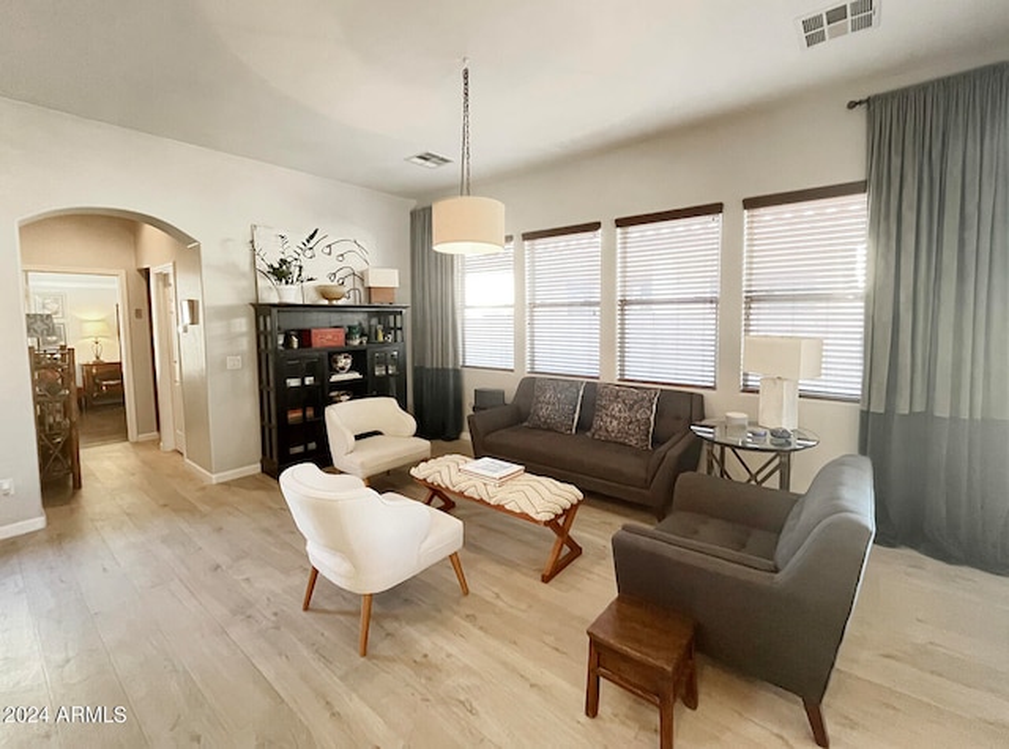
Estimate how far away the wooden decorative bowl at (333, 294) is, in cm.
490.6
